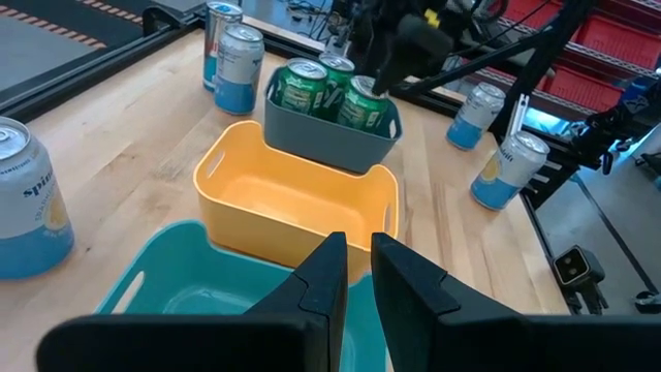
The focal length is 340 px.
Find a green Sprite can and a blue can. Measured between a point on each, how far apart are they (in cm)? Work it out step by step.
Green Sprite can: at (341, 67), depth ≈ 48.3 cm
Blue can: at (242, 39), depth ≈ 46.6 cm
Offset in the image plane ≈ 14.3 cm
Depth offset = 48.3 - 46.6 = 1.7 cm
Total distance = sqrt(offset in the image plane^2 + depth offset^2) = sqrt(14.3^2 + 1.7^2) = 14.4 cm
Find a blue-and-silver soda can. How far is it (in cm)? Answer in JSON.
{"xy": [35, 225], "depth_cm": 25.0}
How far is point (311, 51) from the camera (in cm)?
81.1
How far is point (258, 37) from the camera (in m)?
0.484
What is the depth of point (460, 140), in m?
0.685
